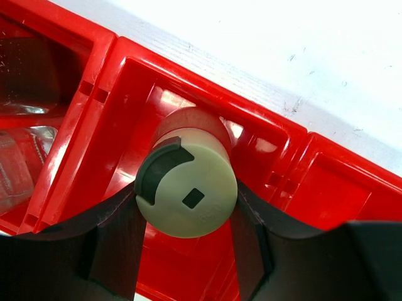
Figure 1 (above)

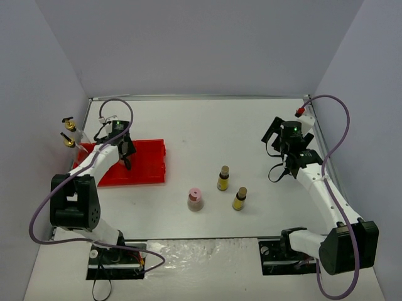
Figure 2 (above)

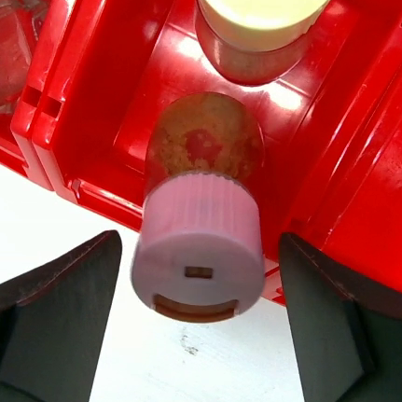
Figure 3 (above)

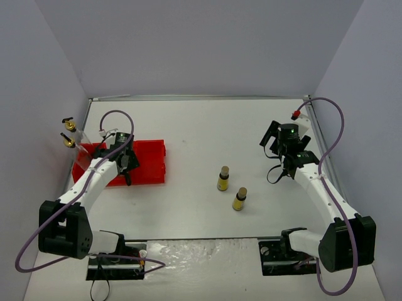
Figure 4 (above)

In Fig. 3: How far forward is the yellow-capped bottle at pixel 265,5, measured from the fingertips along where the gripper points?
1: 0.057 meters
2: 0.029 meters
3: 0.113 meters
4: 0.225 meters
2
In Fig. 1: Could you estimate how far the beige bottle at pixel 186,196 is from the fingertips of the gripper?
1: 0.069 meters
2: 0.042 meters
2
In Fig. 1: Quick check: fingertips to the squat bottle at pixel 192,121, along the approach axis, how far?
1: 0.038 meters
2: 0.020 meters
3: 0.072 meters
2
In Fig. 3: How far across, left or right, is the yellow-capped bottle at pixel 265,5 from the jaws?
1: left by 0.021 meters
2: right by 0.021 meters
2
